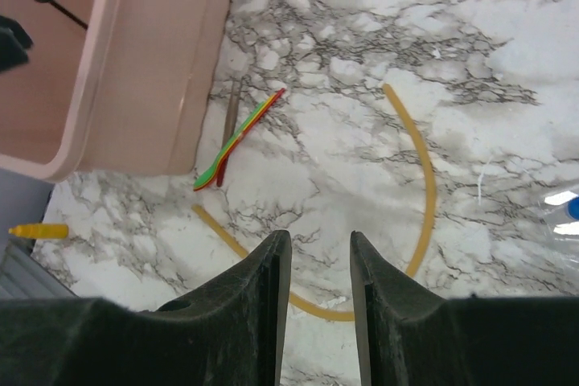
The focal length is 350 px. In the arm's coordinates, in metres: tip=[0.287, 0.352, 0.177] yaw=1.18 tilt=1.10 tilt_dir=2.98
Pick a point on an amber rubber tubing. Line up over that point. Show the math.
Amber rubber tubing: pixel (333, 315)
Going straight down, the gripper lands at: (403, 247)
Offset right in the picture ≈ -0.066 m
Offset up in the picture ≈ -0.058 m
Picture right, in the arm's axes = (cos(yaw), sin(yaw)) = (cos(1.18), sin(1.18)) = (0.381, 0.925)
Picture up, in the arm's axes = (-sin(yaw), cos(yaw)) = (-0.925, 0.381)
Move = offset right × picture right + offset up × picture up = -0.066 × (0.381, 0.925) + (-0.058) × (-0.925, 0.381) = (0.029, -0.083) m
New position = tip + move = (0.287, 0.352) + (0.029, -0.083) = (0.316, 0.269) m
Distance to move = √(0.029² + (-0.083)²) = 0.088 m
Already lined up (within 0.02 m)? 0.088 ≥ 0.02, so no
